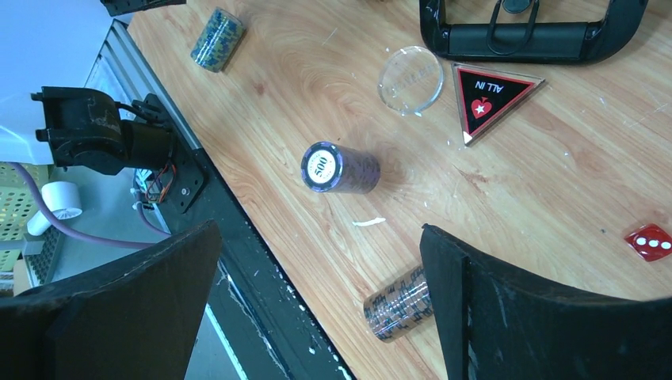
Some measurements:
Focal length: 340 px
Operator: How much approach distance remains between the fingertips and the red die (meters)? A rough figure will do. Number only.
Robot: 0.02
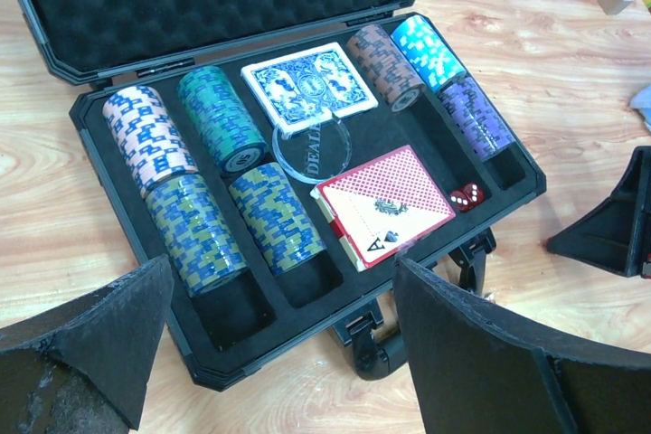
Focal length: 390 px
Operator: How much approach distance remains between the fingertips and the case @ (105, 40) (meters)? A rough figure will do. Number only.
Robot: 0.19
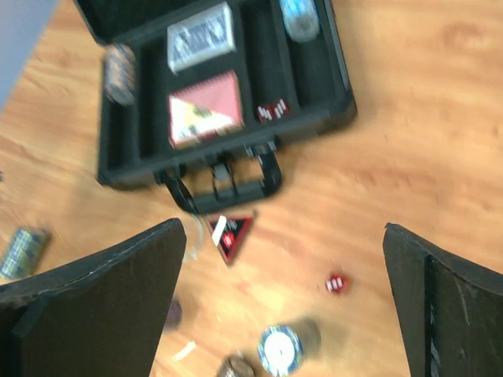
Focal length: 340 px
Operator: How much approach distance remains between the fingertips and the red die @ (337, 282) (meters)? A rough figure will do. Number only.
Robot: 0.06
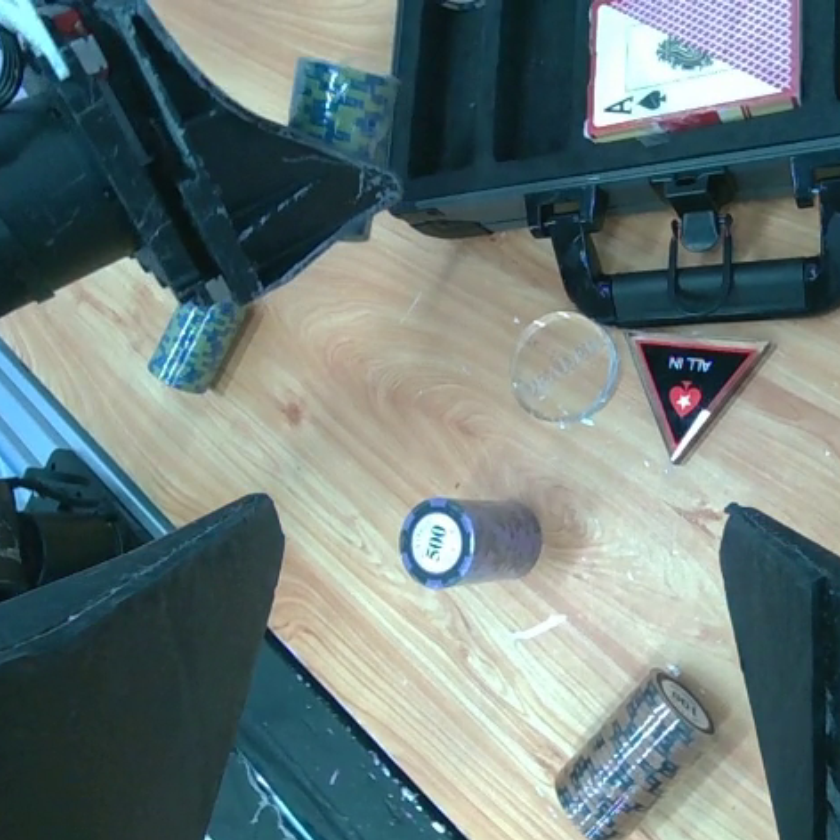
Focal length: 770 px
Operator: How much approach distance remains between the fingertips and the red card deck (meters)? A rough figure will do. Number only.
Robot: 0.24
